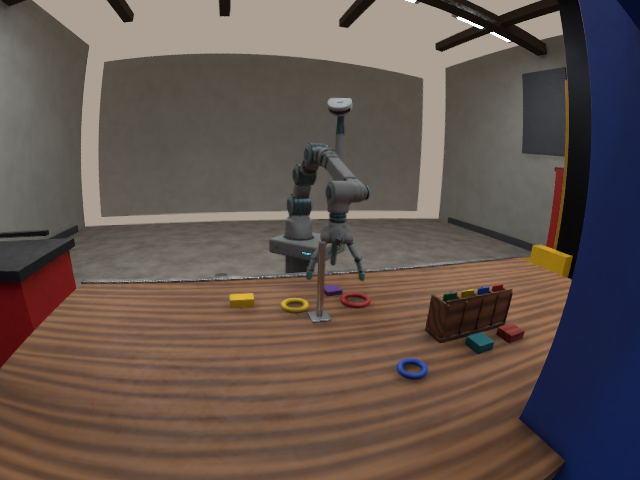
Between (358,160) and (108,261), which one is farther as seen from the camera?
(358,160)

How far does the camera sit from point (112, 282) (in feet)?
3.436

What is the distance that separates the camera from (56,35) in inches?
130.58

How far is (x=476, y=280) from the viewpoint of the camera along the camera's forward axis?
4.146ft

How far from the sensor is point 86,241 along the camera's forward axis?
4.614 metres

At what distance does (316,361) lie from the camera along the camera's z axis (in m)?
0.710

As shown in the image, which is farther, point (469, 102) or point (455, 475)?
point (469, 102)

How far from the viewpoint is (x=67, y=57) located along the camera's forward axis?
12.929 feet

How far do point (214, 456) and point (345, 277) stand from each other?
93.7 cm

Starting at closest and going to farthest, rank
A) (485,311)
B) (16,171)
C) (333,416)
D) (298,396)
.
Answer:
(333,416) → (298,396) → (485,311) → (16,171)

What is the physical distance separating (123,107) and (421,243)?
789.8 cm

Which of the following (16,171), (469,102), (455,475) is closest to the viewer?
(455,475)

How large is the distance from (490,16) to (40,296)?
6.225m

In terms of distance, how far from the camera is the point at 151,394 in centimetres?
53.0

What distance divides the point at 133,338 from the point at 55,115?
6190mm

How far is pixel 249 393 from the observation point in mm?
582

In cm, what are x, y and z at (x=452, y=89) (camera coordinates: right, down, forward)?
(352.1, -400.0, 703.4)

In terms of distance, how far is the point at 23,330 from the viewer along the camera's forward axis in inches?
36.36

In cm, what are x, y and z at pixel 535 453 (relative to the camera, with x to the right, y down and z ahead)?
(39.8, 39.4, 37.5)

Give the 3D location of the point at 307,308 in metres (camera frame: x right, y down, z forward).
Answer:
(-0.040, 0.218, 0.968)

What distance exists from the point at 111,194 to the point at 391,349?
28.091 feet

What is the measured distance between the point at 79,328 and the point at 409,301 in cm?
110.3

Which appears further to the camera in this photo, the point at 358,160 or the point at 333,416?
the point at 358,160
